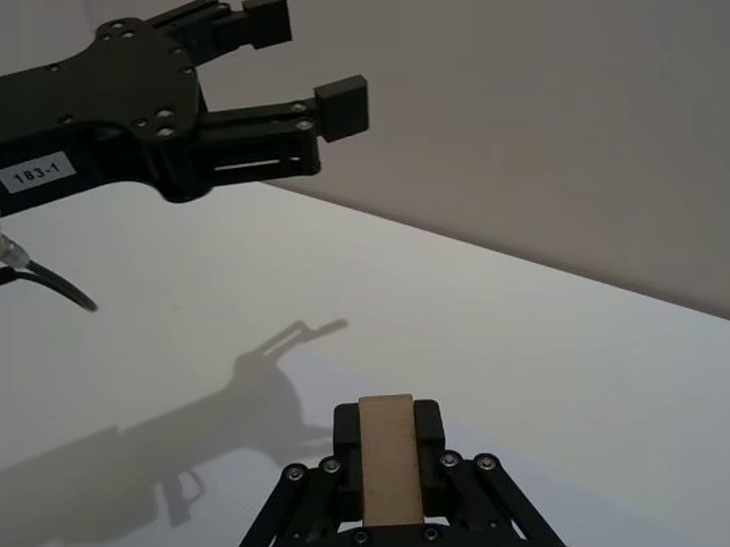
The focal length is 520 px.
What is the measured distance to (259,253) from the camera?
1.547 feet

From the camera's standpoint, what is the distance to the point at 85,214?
555mm

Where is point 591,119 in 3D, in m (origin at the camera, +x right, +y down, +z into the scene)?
(0.151, -0.102, 0.345)

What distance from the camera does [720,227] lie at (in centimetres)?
33.5

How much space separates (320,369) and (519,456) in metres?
0.138

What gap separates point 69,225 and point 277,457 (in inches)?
15.14

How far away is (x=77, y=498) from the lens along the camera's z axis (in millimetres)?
287

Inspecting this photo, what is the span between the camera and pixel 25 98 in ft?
0.551

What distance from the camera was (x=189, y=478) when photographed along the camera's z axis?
0.292 m

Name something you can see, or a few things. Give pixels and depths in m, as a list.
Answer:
- stamp [388,457]: 0.146 m

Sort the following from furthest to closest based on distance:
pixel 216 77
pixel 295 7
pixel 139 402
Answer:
pixel 216 77 > pixel 295 7 > pixel 139 402

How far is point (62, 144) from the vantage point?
0.538 ft

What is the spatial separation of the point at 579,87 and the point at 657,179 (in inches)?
3.13

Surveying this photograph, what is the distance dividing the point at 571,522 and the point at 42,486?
292 mm

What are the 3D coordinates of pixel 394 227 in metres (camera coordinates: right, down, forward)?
(0.028, -0.042, 0.486)

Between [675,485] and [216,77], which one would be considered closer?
[675,485]

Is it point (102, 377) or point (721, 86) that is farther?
point (102, 377)

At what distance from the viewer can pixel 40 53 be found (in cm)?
62.5
